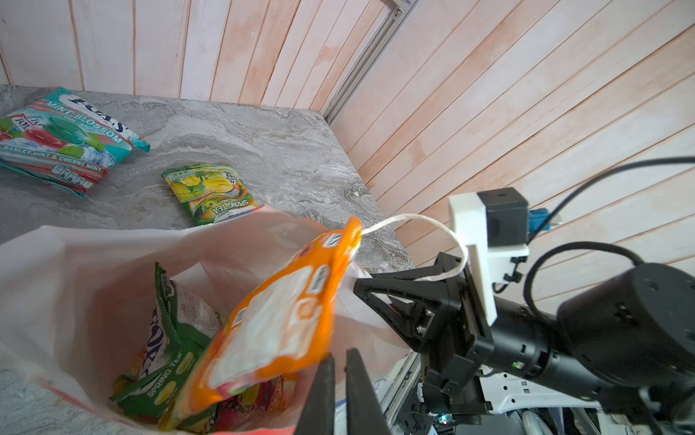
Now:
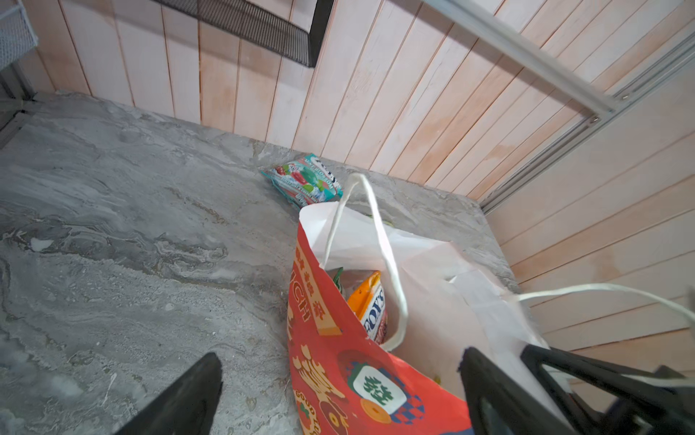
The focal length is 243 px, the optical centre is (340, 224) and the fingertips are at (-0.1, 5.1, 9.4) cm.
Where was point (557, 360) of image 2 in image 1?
[378, 286]
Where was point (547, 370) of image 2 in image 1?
[373, 291]
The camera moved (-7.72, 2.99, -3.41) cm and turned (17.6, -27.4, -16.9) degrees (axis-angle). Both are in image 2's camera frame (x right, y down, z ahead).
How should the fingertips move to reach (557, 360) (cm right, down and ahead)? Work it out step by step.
In image 1: (378, 286)
Lens distortion: small
Corrected for the turn = (378, 286) rotated by (-17.6, 27.4, 16.9) degrees = (493, 436)
Disparity in y = 436 - 360 = 76 px
Pixels from centre = 436 - 224 = 212 px
Depth = (focal length · move down - pixels from centre · move ahead) / disparity = (243 · 2.99 - 212 · (-3.41)) / 76 = (726.57 - (-722.92)) / 76 = 1449.49 / 76 = 19.1 cm
Right of the camera ≈ 17.1 cm
Down from the camera ≈ 10.0 cm
From the fingertips = (right, down, depth) - fingertips = (17.1, 10.0, 19.1) - (-0.1, 5.1, 9.4) = (17.2, 4.9, 9.7) cm
Between the fingers? no
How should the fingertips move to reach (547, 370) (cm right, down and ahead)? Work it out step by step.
In image 1: (373, 291)
Lens distortion: small
Corrected for the turn = (373, 291) rotated by (-17.6, 27.4, 16.9) degrees = (483, 439)
Disparity in y = 439 - 370 = 69 px
Pixels from centre = 439 - 224 = 215 px
Depth = (focal length · move down - pixels from centre · move ahead) / disparity = (243 · 2.99 - 215 · (-3.41)) / 69 = (726.57 - (-733.15)) / 69 = 1459.72 / 69 = 21.2 cm
Right of the camera ≈ 18.1 cm
Down from the camera ≈ 11.9 cm
From the fingertips = (right, down, depth) - fingertips = (18.1, 11.9, 21.2) - (-0.1, 5.1, 9.4) = (18.2, 6.8, 11.8) cm
Between the fingers? no
